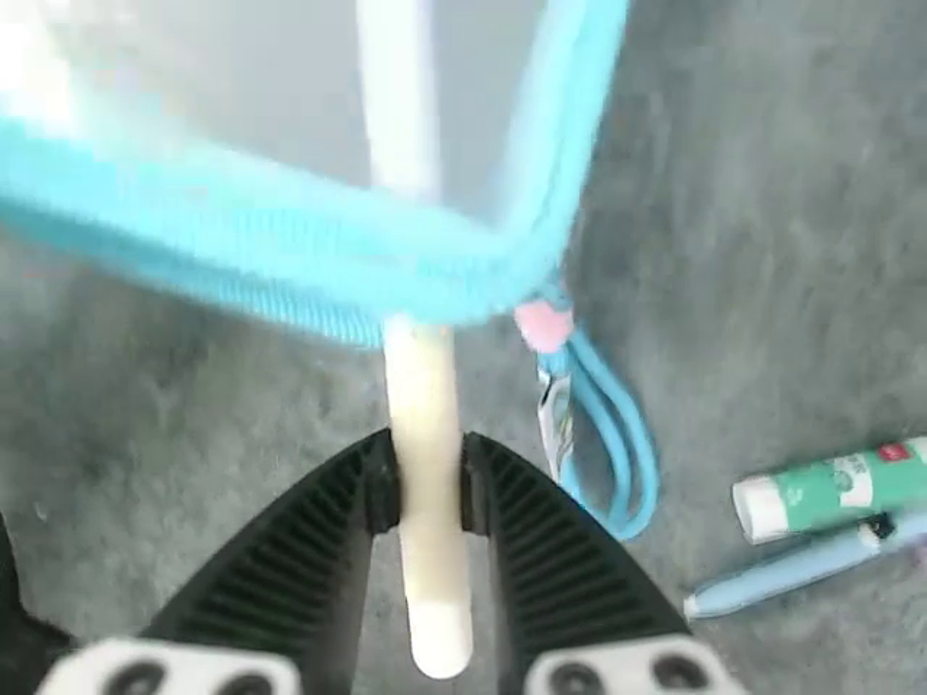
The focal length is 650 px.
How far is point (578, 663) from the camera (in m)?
0.075
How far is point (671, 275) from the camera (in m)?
0.210
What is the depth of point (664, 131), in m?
0.194
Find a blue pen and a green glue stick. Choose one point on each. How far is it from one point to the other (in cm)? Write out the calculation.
Blue pen: pixel (848, 549), depth ≈ 24.2 cm
Green glue stick: pixel (826, 493), depth ≈ 22.1 cm
Gap in the image plane ≈ 3.2 cm
Depth gap = 24.2 - 22.1 = 2.1 cm
Total distance = √(gap in the image plane² + depth gap²) = √(3.2² + 2.1²) = 3.8 cm
